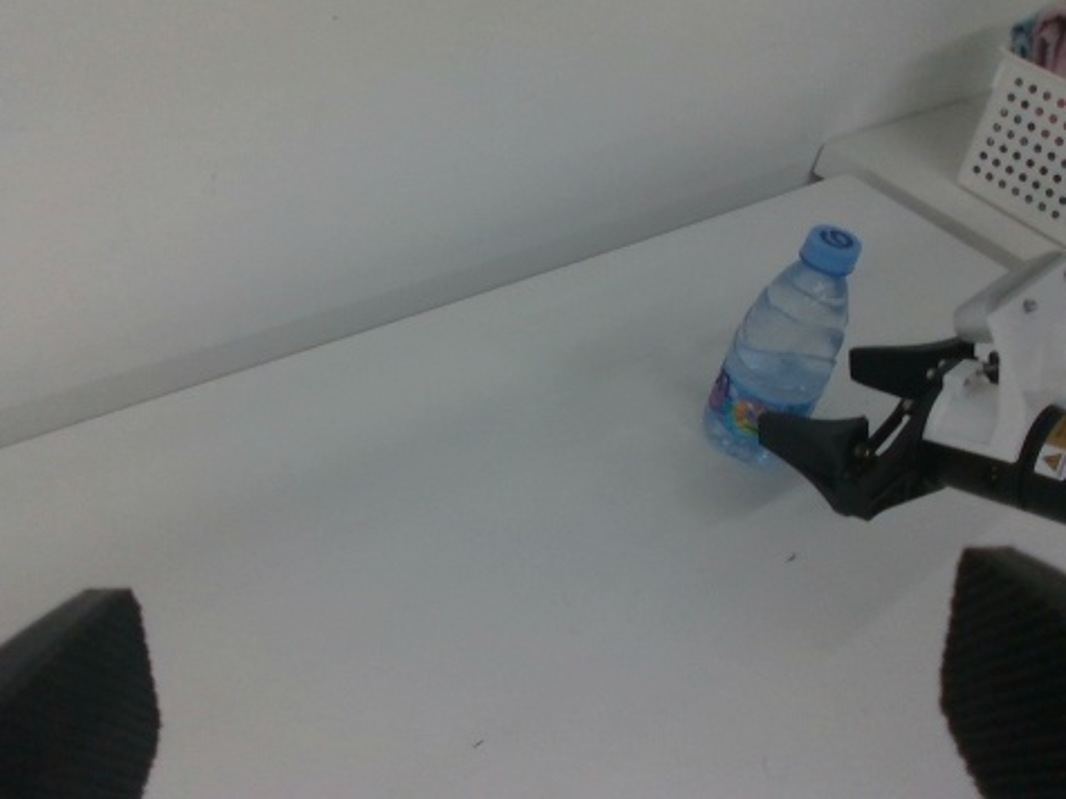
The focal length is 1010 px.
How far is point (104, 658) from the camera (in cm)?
10.9
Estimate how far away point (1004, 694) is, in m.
0.106
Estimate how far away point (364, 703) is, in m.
0.517
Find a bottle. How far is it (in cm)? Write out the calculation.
Pixel: (779, 353)
Edges: (741, 322), (836, 364)
Apparent span = sqrt((836 - 741)^2 + (364 - 322)^2) = 104 px
Physical span: about 6.3 cm
Distance = focal length * physical span / apparent span = 1010 * 6.3 / 104 = 61.2 cm
